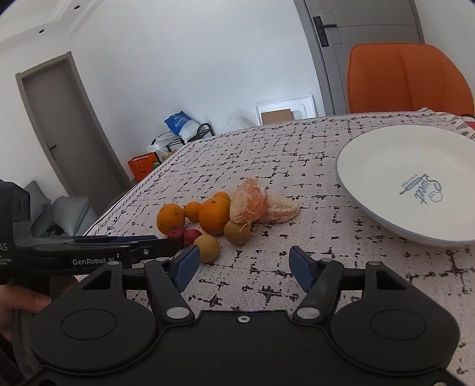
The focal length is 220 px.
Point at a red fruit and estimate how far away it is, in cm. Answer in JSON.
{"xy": [192, 235], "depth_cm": 22.3}
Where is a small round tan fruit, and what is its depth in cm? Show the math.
Location: (210, 248)
Edge pixels: (202, 235), (213, 260)
Span in pixels = √((213 − 202)² + (260 − 235)²) = 27 px
Actual span ≈ 2.6 cm
Distance from the camera = focal length × actual span ÷ span in pixels = 220 × 2.6 ÷ 27 = 21.2 cm
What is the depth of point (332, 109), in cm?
147.4
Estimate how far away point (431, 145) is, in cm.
20.2
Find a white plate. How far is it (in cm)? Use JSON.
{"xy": [411, 176], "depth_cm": 20.0}
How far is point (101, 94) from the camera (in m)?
2.103
